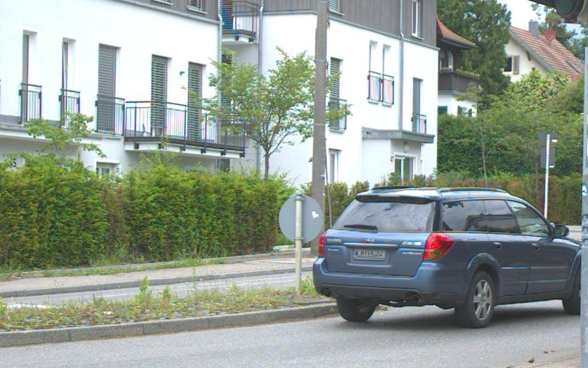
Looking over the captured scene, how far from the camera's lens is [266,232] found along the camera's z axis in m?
39.7

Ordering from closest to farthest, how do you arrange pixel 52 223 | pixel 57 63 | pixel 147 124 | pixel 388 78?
pixel 52 223
pixel 57 63
pixel 147 124
pixel 388 78

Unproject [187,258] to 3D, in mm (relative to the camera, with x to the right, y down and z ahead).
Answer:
(-2168, 1502, 37047)

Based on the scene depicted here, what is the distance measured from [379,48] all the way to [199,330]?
147 ft

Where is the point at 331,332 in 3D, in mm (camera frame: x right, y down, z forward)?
(394, 1563, 19318)

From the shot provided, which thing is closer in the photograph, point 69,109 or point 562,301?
point 562,301

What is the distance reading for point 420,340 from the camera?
18.3 metres

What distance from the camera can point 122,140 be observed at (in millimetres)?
48193

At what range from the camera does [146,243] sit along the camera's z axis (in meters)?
36.0

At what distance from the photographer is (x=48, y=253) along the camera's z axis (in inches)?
1316

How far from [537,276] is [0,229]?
14.5 metres

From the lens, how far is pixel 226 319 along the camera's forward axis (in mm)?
19296

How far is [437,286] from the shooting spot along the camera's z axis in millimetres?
18824

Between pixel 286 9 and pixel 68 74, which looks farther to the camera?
pixel 286 9

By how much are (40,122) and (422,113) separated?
24.5 meters

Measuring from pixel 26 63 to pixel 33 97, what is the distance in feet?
2.77

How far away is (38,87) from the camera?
4459 centimetres

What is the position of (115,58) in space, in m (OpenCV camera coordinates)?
(-4.66, -3.26, 47.83)

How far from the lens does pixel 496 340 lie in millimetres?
18639

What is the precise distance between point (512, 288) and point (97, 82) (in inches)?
1117

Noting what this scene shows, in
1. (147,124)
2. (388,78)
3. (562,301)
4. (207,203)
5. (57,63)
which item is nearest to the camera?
(562,301)

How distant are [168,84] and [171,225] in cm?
1478

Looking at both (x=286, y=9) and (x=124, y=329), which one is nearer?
(x=124, y=329)
